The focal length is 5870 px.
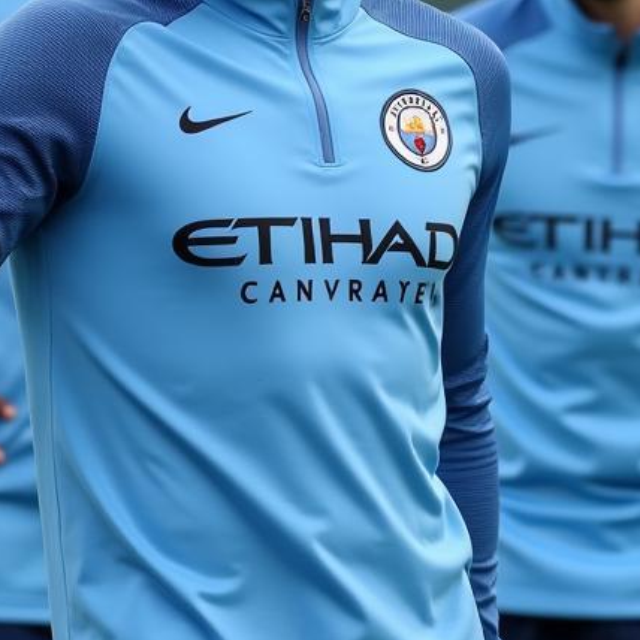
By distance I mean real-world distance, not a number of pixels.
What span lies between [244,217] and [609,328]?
344 cm

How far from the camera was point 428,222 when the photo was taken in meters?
7.52

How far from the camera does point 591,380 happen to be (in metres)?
10.7

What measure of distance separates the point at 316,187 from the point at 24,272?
0.41m

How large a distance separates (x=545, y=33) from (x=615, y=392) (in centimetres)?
87

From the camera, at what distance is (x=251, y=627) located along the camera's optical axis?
23.6 feet

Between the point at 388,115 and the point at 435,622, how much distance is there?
2.19 feet

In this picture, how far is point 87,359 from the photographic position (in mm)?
7283

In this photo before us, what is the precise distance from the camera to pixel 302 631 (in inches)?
284

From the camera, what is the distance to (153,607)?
23.6ft

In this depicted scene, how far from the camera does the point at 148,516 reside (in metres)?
7.20

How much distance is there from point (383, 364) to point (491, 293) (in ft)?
11.5

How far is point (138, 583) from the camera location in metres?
7.20

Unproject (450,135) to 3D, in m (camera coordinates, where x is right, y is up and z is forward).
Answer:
(0.17, 0.24, 7.75)

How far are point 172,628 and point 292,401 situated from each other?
31 centimetres

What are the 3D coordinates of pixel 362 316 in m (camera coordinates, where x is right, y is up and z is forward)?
(0.05, 0.00, 7.32)

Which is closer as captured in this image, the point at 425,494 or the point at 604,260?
the point at 425,494

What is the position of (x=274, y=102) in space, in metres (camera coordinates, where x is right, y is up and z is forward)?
(-0.06, 0.28, 7.43)

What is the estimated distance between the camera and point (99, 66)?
7.29m

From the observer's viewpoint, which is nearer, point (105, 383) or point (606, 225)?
point (105, 383)

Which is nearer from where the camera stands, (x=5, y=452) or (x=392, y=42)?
(x=392, y=42)
